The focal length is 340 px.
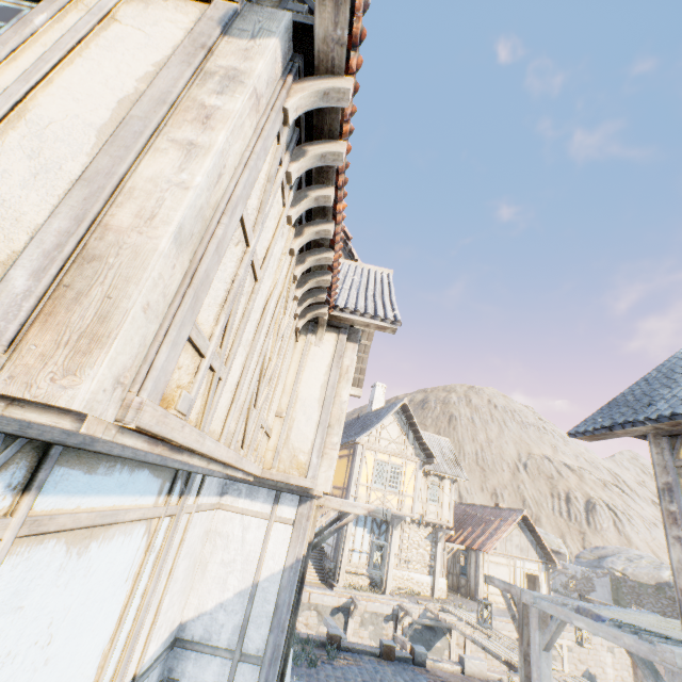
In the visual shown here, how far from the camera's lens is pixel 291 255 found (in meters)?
4.08

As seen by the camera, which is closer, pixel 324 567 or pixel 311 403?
pixel 311 403

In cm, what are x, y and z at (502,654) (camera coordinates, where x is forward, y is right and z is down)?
(1212, 574, 1115)

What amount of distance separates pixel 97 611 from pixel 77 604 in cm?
40

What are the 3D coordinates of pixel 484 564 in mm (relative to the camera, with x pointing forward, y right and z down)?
(22656, 9523, 14833)

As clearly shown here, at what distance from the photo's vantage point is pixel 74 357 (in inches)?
51.8

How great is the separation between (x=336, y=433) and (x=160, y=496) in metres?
3.00

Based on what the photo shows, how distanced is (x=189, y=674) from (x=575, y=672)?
24347mm

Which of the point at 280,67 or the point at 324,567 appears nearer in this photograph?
the point at 280,67

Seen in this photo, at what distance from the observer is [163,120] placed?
189 centimetres

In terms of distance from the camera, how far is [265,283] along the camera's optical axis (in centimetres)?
331

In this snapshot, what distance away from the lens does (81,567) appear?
93.5 inches

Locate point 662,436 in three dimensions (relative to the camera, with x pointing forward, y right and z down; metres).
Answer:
(5.32, 5.01, 1.49)

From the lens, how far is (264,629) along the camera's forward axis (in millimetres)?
5070

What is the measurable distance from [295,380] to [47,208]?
15.3ft

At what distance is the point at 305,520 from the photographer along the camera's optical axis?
5.70 metres

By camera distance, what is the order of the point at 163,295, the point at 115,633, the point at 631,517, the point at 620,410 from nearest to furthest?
the point at 163,295, the point at 115,633, the point at 620,410, the point at 631,517

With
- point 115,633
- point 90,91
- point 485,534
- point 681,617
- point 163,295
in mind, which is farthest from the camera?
point 485,534

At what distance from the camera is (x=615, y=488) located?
7112cm

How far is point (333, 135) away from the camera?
10.5 feet

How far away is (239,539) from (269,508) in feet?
2.05

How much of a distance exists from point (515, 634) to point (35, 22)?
2615 cm

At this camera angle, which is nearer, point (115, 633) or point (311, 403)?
point (115, 633)
